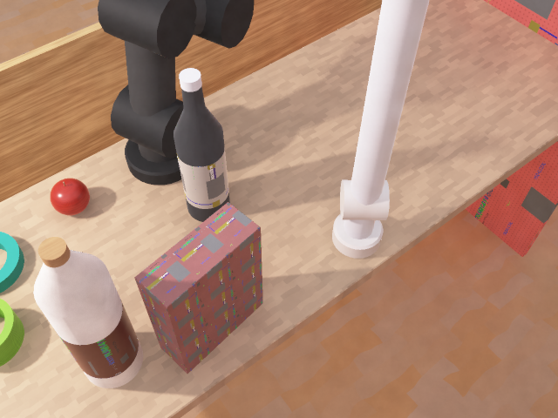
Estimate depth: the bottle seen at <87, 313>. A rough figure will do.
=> 2 feet.
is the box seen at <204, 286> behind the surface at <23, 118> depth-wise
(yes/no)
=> No.
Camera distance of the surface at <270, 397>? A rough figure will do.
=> 5 feet.
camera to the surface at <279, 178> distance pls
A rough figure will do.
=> 4 feet.
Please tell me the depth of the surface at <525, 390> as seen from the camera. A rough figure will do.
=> 5 feet.
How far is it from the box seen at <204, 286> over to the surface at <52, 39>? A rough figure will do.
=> 6 feet.
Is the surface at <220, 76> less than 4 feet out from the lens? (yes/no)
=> No.
